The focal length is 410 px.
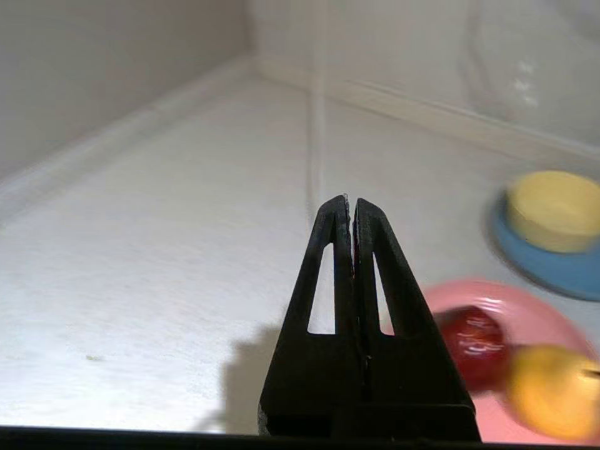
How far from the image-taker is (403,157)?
0.578 m

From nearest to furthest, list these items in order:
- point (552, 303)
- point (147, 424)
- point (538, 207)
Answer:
1. point (147, 424)
2. point (552, 303)
3. point (538, 207)

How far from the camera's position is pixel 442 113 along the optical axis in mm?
653

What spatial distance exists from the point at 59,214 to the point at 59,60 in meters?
0.212

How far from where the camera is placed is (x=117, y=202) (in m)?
0.561

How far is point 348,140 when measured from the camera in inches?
24.28

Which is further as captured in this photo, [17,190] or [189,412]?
[17,190]

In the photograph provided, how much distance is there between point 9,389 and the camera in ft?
1.238

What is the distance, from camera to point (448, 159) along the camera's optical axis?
22.41 inches

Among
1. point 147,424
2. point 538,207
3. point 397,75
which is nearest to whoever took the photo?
point 147,424

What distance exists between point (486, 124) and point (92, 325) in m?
0.605

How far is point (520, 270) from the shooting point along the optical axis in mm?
437

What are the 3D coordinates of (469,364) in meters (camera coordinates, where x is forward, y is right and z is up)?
(0.312, 0.133, -0.109)

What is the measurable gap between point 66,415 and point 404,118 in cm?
60.4

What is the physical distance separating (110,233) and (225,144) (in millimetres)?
224

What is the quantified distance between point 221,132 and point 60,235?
284 millimetres

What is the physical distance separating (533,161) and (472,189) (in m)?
0.124

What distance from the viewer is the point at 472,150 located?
579 mm

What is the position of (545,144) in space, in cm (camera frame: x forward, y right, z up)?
(58.4, 35.8, 11.8)

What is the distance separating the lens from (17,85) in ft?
1.745

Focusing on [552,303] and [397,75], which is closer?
[552,303]

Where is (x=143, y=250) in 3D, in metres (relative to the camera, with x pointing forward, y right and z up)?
(0.493, -0.189, -0.031)
